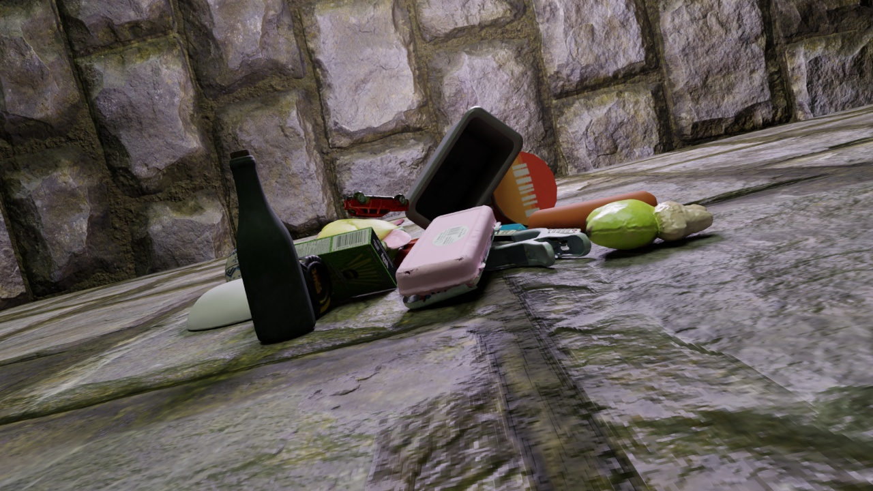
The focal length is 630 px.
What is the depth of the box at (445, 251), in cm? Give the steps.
Edge pixels: (396, 272), (492, 241)
Actual size ~ 10.2 cm
Apparent size = sqrt((492 - 396)**2 + (272 - 241)**2) = 101 px
Distance = focal length * actual size / apparent size = 630 * 10.2 / 101 = 63.6 cm
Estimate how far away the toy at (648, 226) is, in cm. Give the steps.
Edge pixels: (585, 231), (711, 213)
Actual size ~ 12.2 cm
Apparent size = sqrt((711 - 585)**2 + (231 - 213)**2) = 127 px
Distance = focal length * actual size / apparent size = 630 * 12.2 / 127 = 60.5 cm
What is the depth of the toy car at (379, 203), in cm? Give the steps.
Edge pixels: (343, 203), (408, 207)
Actual size ~ 9.1 cm
Apparent size = sqrt((408 - 343)**2 + (207 - 203)**2) = 65 px
Distance = focal length * actual size / apparent size = 630 * 9.1 / 65 = 88.2 cm
